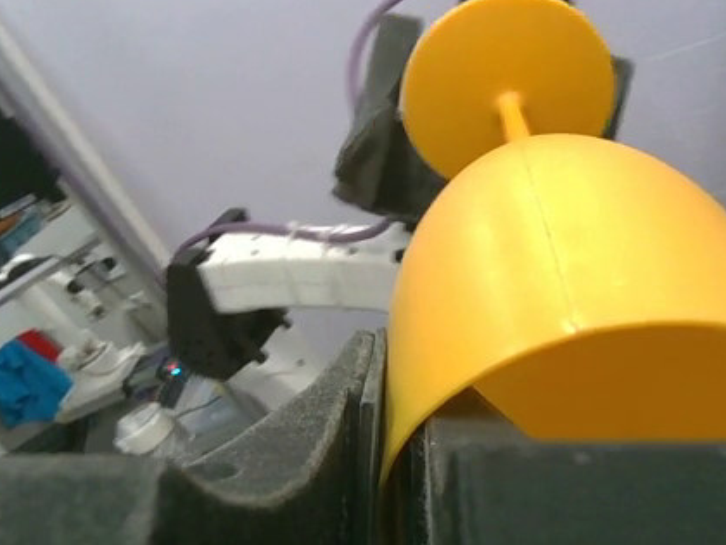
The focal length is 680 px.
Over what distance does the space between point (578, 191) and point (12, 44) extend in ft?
2.804

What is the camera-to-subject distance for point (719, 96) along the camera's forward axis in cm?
76.4

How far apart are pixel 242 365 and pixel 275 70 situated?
382 mm

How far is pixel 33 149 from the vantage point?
84.8 centimetres

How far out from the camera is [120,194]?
2.884ft

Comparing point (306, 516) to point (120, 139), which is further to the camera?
point (120, 139)

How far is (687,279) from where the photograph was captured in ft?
0.304

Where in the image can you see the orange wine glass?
(602, 291)

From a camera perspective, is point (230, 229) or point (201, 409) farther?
point (201, 409)

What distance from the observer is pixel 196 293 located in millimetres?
546

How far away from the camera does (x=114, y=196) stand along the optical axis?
0.871 m

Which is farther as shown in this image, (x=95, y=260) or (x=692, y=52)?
(x=95, y=260)

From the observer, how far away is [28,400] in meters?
2.360

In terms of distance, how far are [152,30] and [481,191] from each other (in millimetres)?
759

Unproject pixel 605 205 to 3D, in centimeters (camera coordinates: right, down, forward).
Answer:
(4.1, -1.1, 11.2)

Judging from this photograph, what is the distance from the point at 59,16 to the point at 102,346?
0.908 m

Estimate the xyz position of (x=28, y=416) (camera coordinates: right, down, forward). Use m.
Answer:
(-1.092, 0.470, 2.344)

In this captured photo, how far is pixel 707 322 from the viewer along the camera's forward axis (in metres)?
0.085
